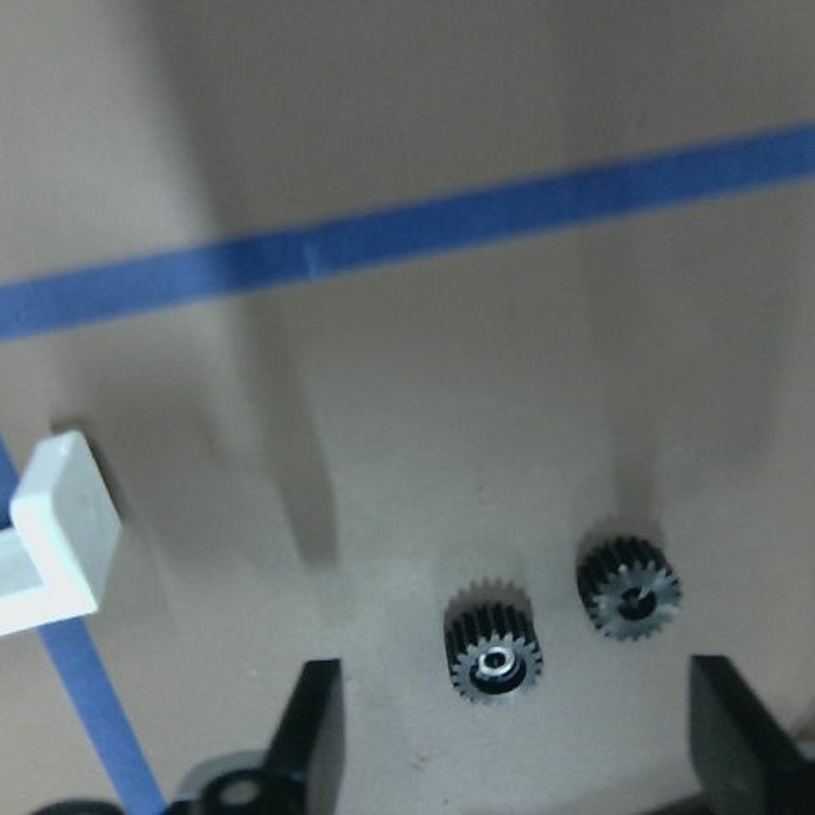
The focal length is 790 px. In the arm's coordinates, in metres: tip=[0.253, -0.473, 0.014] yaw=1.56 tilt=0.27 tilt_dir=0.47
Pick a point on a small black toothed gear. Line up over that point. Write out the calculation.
Small black toothed gear: pixel (627, 584)
Spot straight below the gripper: (497, 638)
Offset right in the picture ≈ 0.028 m
Offset up in the picture ≈ 0.013 m
Picture right, in the arm's axes = (cos(yaw), sin(yaw)) = (cos(1.56), sin(1.56)) = (0.011, 1.000)
Picture up, in the arm's axes = (-sin(yaw), cos(yaw)) = (-1.000, 0.011)
Move = offset right · picture right + offset up · picture up = 0.028 · (0.011, 1.000) + 0.013 · (-1.000, 0.011) = (-0.013, 0.028) m
New position = tip + move = (0.253, -0.473) + (-0.013, 0.028) = (0.240, -0.445) m
Length of the move = √((-0.013)² + 0.028²) = 0.031 m
Lined up to begin with (within 0.02 m)? 0.031 ≥ 0.02, so no
